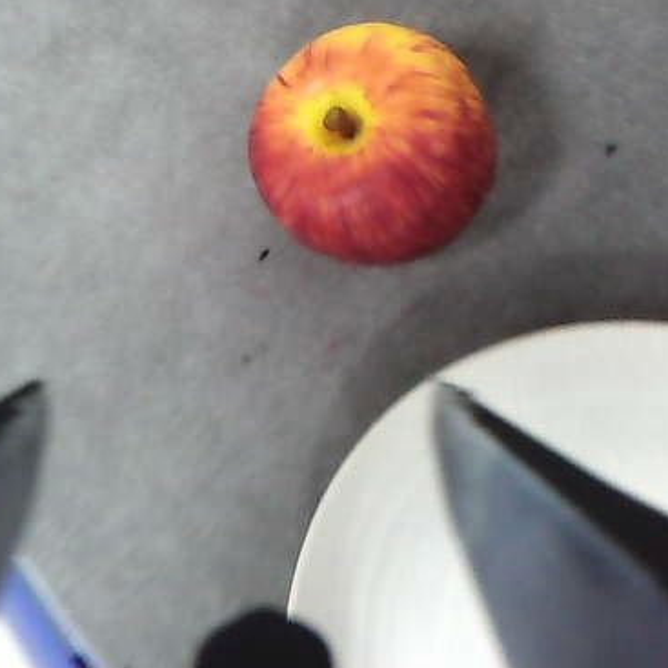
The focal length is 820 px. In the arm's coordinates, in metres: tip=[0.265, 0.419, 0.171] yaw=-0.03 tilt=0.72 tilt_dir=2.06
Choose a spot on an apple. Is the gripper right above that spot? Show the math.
Apple: pixel (374, 144)
Spot straight below the gripper: (418, 423)
Gap right in the image ≈ 0.000 m
Gap up in the image ≈ 0.073 m
Image right, in the arm's axes = (cos(yaw), sin(yaw)) = (cos(-0.03), sin(-0.03)) = (1.000, -0.030)
Image up, in the arm's axes = (-sin(yaw), cos(yaw)) = (0.030, 1.000)
Move = gap right · image right + gap up · image up = 0.000 · (1.000, -0.030) + 0.073 · (0.030, 1.000) = (0.002, 0.073) m
New position = tip + move = (0.265, 0.419) + (0.002, 0.073) = (0.267, 0.492) m
Distance to move = √(0.002² + 0.073²) = 0.073 m
Lined up (within 0.02 m)? 0.073 ≥ 0.02, so no
